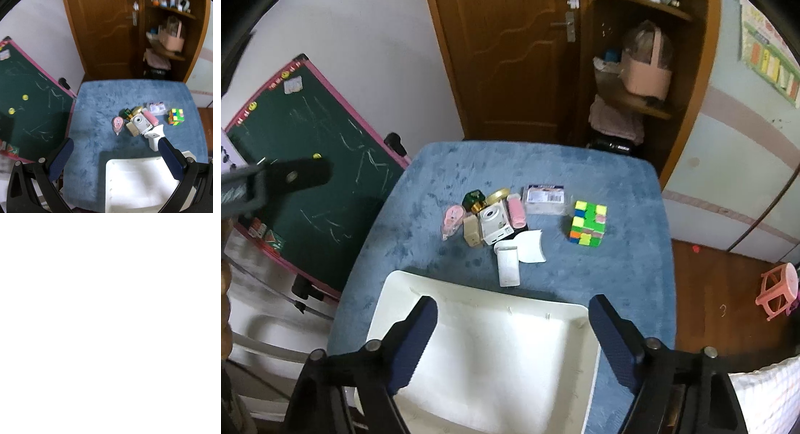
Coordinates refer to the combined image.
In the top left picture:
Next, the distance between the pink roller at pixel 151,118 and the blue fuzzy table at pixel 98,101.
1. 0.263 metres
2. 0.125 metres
1.
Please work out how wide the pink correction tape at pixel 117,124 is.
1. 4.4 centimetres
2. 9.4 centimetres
1.
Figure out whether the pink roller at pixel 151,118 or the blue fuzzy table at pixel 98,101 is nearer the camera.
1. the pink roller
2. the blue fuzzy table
1.
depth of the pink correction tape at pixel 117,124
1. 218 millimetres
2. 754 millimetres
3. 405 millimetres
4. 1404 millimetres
3.
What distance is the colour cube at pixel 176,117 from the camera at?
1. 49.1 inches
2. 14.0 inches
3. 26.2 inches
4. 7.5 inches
2.
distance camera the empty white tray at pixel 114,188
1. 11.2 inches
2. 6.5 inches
1.
